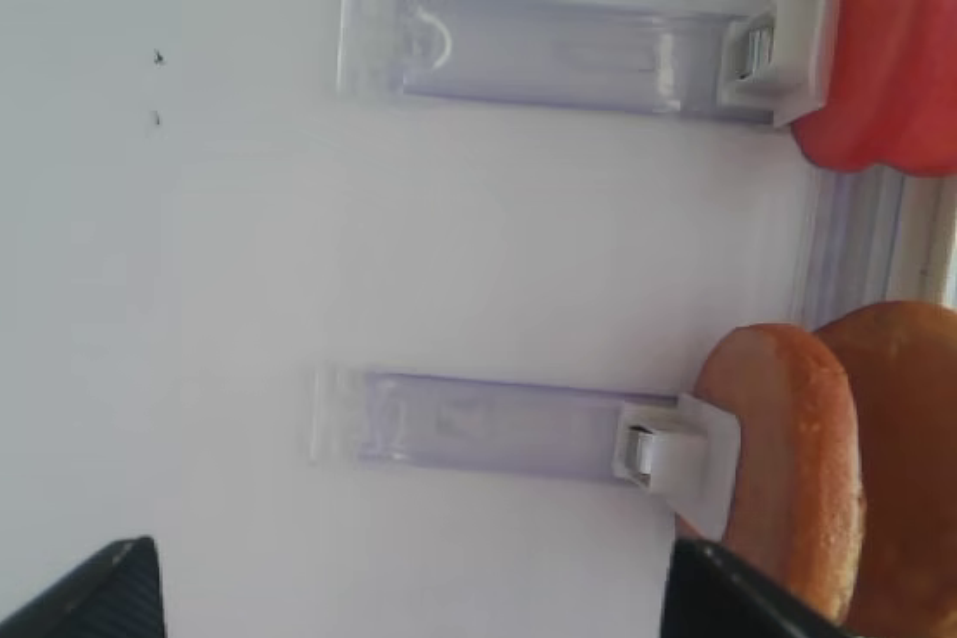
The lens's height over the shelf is 30.2 cm.
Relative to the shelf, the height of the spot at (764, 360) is 6.8 cm.
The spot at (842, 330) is 3.8 cm above the shelf.
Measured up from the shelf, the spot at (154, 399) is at 0.0 cm.
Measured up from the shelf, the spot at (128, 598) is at 20.5 cm.
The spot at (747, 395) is 6.3 cm above the shelf.
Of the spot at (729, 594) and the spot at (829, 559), the spot at (729, 594) is higher.
